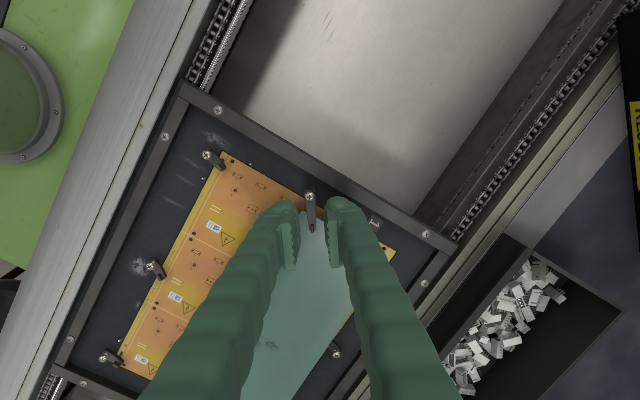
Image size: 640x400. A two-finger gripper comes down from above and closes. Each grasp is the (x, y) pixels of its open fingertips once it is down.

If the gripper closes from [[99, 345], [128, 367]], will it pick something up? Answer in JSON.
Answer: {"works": true}

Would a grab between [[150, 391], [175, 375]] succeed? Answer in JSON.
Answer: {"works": false, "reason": "misses"}

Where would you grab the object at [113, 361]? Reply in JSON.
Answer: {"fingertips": [[101, 366], [123, 348]]}

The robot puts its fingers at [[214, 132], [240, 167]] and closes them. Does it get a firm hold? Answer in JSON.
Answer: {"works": false, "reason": "misses"}

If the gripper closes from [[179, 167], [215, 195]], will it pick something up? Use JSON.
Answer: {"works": false, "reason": "misses"}

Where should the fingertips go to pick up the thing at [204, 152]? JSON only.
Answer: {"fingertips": [[194, 142], [233, 178]]}

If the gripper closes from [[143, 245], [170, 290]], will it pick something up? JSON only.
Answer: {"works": true}

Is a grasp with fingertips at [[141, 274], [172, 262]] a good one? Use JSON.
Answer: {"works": true}

